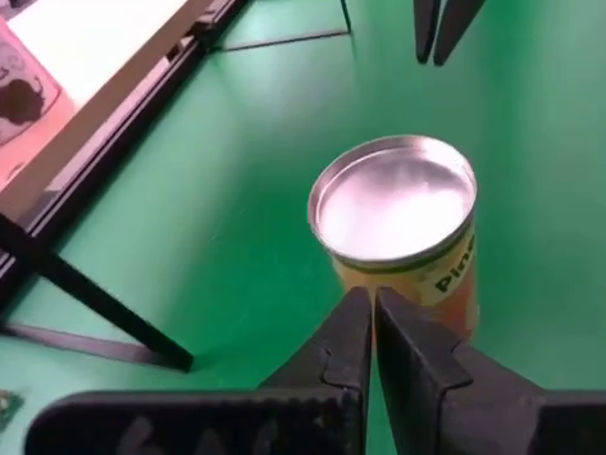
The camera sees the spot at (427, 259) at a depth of 5.7 in.
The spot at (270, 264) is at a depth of 11.4 in.
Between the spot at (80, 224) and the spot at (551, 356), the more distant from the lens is the spot at (80, 224).
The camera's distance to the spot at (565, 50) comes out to 13.1 in.
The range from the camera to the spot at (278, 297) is 10.6 in.
